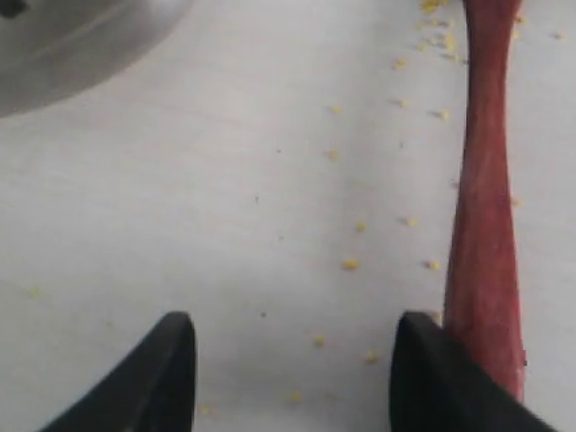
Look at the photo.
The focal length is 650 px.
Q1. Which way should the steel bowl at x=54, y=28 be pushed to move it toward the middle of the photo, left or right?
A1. right

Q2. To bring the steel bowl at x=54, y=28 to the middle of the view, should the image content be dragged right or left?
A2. right

